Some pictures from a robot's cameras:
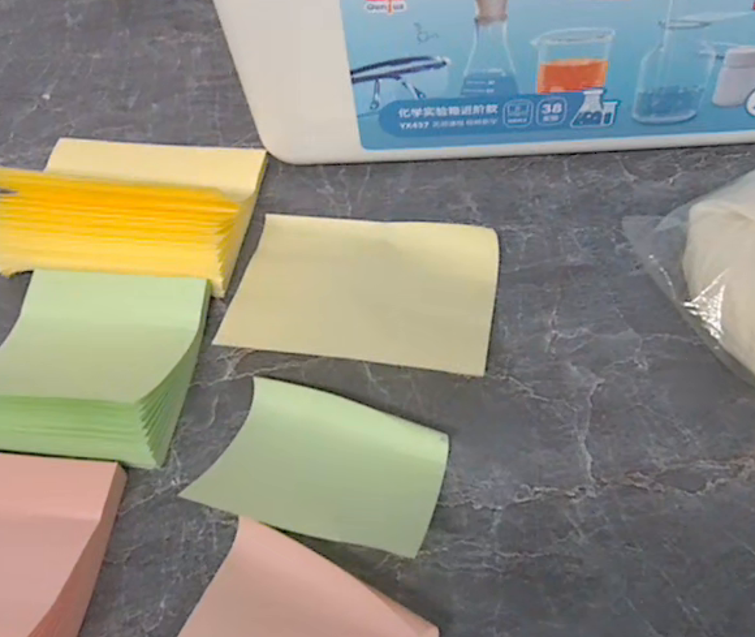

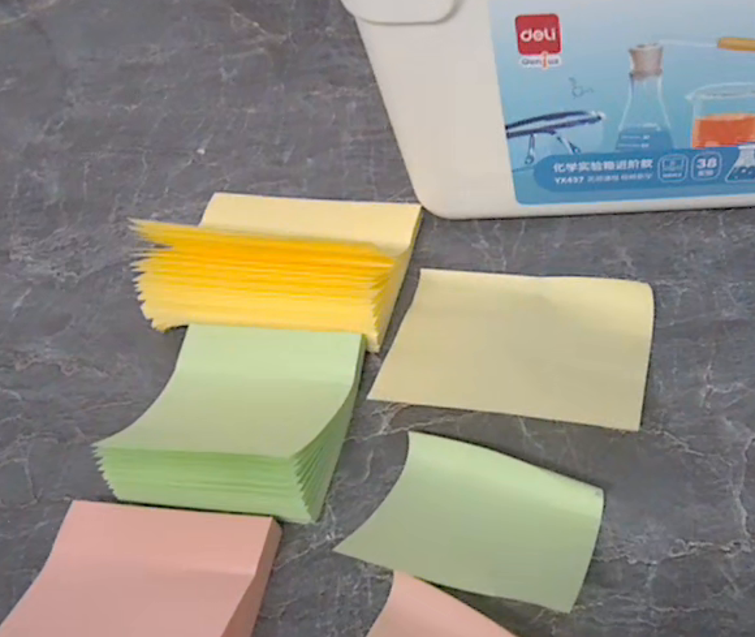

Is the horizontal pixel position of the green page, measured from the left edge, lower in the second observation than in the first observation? no
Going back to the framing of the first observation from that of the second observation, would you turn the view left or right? right
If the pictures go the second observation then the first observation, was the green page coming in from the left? no
